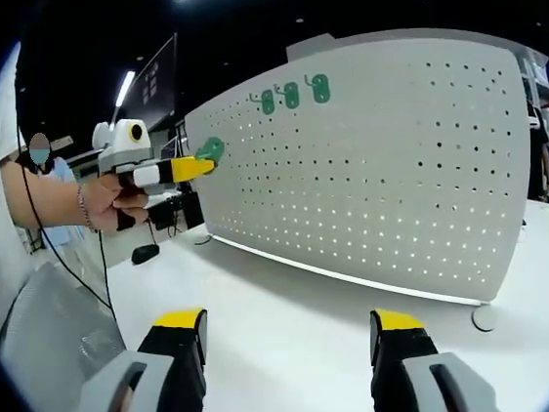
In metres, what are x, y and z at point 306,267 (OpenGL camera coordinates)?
(0.062, -0.119, -0.389)

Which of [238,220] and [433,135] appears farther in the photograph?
[238,220]

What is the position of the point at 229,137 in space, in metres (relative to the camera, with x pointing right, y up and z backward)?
(-0.097, 0.147, -0.417)

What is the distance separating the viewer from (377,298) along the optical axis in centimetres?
27.4

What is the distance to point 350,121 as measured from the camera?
0.818 ft

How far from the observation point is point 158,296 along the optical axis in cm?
34.9

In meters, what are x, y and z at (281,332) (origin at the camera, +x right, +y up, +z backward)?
(0.009, -0.175, -0.249)

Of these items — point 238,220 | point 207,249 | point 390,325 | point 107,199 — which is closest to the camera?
point 390,325

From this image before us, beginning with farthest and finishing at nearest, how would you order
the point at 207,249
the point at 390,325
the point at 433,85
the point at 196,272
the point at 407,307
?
the point at 207,249 > the point at 196,272 > the point at 407,307 > the point at 433,85 > the point at 390,325

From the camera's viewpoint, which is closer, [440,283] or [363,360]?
[363,360]

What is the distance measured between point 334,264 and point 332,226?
7.4 centimetres

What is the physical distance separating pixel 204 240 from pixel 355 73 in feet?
1.849

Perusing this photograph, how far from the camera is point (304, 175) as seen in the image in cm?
32.7

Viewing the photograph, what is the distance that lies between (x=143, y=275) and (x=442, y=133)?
0.650m

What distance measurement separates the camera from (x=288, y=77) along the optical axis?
0.283 metres

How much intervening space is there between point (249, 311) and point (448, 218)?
1.061ft

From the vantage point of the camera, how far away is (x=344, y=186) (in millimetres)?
288

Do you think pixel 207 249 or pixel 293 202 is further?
pixel 207 249

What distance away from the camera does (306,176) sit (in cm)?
32.5

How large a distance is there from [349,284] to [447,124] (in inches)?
11.53

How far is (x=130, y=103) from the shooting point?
0.835 metres

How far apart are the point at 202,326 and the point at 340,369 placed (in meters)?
0.188

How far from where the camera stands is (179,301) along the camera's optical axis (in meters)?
0.333
